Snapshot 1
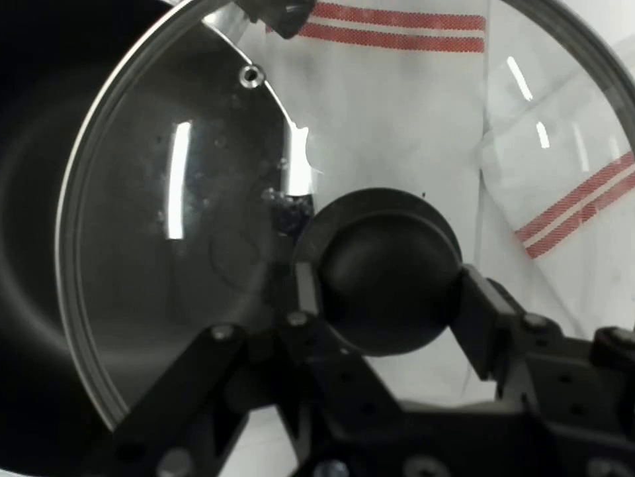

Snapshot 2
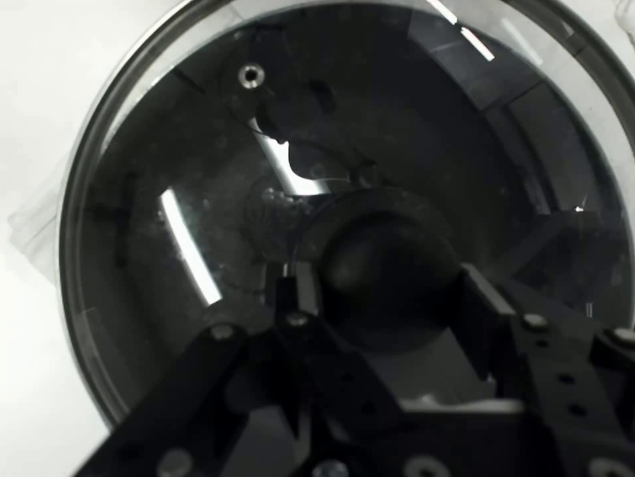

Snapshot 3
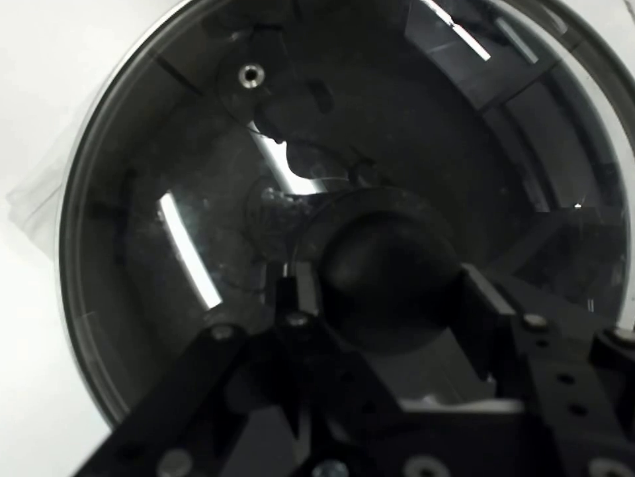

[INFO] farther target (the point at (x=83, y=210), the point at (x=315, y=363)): the point at (x=83, y=210)
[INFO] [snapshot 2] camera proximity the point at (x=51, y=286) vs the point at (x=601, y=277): the point at (x=601, y=277)
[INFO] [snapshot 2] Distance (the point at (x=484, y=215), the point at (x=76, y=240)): 17.3cm
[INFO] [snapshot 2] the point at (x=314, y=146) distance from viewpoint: 20.2cm
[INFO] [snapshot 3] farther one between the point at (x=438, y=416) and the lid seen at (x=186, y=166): the lid seen at (x=186, y=166)
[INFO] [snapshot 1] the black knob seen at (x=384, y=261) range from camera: 15.4cm
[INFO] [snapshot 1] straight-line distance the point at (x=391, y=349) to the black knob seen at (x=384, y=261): 2.9cm
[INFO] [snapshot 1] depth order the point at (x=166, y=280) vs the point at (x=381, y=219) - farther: the point at (x=166, y=280)
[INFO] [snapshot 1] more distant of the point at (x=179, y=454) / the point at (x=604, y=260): the point at (x=604, y=260)
